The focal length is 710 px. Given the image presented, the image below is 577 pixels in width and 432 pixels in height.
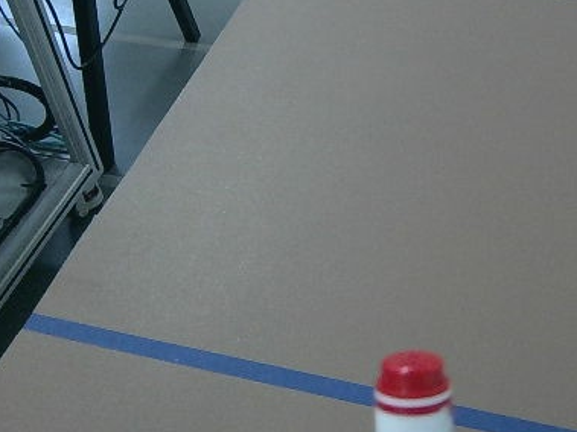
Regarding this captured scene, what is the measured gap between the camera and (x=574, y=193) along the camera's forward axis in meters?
0.423

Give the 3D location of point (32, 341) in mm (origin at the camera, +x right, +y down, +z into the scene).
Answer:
(-133, 66, 389)

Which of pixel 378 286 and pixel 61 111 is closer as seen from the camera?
pixel 378 286

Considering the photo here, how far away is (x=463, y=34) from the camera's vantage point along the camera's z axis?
0.542m

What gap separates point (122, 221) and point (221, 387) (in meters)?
0.133

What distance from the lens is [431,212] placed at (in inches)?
16.70

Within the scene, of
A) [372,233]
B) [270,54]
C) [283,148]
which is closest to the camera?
[372,233]

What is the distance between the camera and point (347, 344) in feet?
1.212

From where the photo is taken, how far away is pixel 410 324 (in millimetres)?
373

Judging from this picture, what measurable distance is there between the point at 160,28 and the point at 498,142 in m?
1.777

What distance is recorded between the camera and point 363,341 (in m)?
0.369

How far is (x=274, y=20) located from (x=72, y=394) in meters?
0.336

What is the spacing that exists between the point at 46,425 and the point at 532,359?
241mm

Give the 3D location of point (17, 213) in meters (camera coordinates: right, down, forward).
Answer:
(-0.533, -0.006, 1.460)

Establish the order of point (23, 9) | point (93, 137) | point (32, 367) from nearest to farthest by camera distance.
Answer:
point (32, 367) < point (23, 9) < point (93, 137)

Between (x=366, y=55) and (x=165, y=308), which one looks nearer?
(x=165, y=308)

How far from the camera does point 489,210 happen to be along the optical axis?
0.420m

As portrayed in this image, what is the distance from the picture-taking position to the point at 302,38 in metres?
0.553

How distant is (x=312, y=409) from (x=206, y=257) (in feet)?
0.375

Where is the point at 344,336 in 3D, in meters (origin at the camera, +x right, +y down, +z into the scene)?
(0.030, 0.064, 0.372)

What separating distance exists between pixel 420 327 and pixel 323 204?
0.342 feet

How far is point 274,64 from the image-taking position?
0.533 m

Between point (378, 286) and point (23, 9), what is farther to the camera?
point (23, 9)
